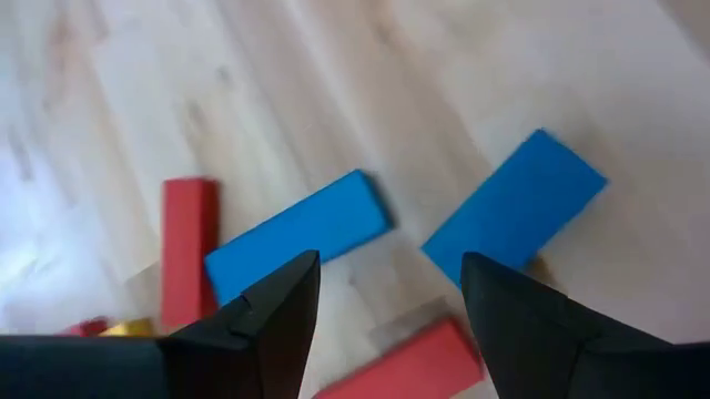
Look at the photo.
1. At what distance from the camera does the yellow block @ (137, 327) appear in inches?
7.7
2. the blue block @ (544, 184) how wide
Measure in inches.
1.1
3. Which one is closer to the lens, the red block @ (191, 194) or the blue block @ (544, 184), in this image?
blue block
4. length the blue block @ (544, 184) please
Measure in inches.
2.3
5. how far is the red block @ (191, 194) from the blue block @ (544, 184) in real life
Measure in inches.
6.3
